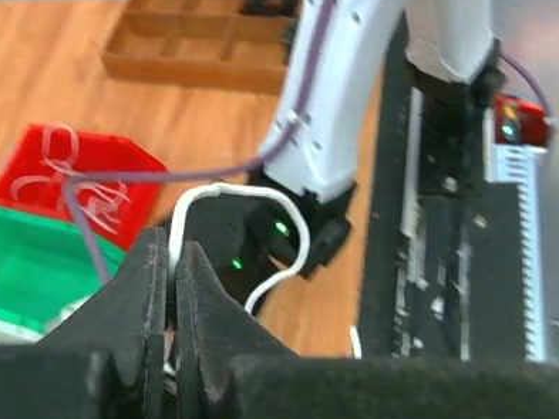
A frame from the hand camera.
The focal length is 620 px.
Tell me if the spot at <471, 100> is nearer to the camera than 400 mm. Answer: No.
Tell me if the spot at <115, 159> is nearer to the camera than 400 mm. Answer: No.
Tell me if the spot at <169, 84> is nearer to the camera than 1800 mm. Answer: Yes.
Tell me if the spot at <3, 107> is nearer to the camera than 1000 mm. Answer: Yes.
